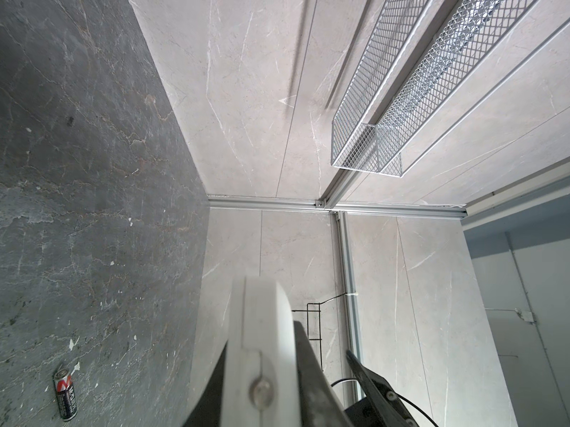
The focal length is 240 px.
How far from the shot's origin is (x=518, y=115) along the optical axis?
49.3 cm

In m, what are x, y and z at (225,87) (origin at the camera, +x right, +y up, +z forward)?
(-0.106, 0.209, 0.409)

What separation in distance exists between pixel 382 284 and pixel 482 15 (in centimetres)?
72.2

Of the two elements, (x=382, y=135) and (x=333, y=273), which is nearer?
(x=382, y=135)

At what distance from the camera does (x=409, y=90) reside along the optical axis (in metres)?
0.401

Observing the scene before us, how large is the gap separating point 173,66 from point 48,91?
0.806ft

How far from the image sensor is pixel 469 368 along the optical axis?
806 mm

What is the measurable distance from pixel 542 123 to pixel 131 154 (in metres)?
0.760

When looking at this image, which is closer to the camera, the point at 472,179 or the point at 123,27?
the point at 123,27

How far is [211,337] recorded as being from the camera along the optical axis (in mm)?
726

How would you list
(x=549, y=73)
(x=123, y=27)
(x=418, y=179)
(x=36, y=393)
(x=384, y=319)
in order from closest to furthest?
1. (x=36, y=393)
2. (x=123, y=27)
3. (x=549, y=73)
4. (x=418, y=179)
5. (x=384, y=319)

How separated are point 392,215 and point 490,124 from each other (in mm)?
456

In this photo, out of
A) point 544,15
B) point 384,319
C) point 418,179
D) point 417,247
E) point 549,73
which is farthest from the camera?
point 417,247

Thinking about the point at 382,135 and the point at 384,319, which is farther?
the point at 384,319

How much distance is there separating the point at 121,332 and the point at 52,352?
0.105 metres

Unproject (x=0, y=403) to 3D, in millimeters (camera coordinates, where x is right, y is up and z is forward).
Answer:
(-179, -112, 143)

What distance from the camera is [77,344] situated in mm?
207

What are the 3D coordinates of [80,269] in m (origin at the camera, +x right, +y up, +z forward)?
(-0.184, -0.047, 0.204)

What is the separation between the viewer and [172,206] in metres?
0.426

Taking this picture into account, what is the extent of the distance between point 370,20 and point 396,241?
74.1 cm

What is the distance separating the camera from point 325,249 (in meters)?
0.863

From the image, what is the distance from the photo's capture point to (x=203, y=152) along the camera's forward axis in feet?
1.928

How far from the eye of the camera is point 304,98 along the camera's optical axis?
439 mm
